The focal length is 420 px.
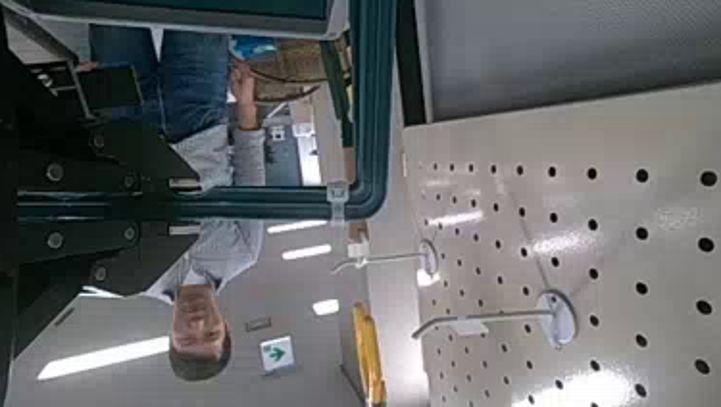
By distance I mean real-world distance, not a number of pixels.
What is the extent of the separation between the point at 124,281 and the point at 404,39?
377 millimetres

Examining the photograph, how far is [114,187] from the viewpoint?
114 mm

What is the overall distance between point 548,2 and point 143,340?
3.672 m

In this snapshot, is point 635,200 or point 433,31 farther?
point 433,31

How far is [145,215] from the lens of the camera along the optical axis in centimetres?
12.7

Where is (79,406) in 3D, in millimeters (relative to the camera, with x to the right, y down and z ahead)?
(-1962, 1424, 2899)

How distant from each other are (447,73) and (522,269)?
0.207 metres

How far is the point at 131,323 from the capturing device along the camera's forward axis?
130.78 inches

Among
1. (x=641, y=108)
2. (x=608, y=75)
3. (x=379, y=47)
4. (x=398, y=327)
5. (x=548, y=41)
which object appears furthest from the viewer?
(x=398, y=327)

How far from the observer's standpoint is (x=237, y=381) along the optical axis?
3060mm

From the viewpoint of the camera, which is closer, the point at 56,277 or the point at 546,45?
the point at 56,277

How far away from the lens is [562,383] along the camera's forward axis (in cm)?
27.1

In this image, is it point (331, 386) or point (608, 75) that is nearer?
point (608, 75)

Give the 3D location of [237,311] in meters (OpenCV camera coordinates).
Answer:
(-1.001, 0.889, 3.397)

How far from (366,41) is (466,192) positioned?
0.867 ft

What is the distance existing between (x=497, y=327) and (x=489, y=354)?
1.36 inches

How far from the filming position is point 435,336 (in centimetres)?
44.6

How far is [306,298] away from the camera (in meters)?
3.513

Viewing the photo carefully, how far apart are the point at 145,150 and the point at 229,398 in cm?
330.6

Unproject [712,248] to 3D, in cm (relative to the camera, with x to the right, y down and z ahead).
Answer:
(15.1, 1.9, 17.5)

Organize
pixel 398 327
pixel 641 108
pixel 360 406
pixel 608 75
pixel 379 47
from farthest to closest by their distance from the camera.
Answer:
pixel 360 406, pixel 398 327, pixel 608 75, pixel 641 108, pixel 379 47

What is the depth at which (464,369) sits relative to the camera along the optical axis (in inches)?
15.66

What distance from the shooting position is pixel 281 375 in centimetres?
309.6
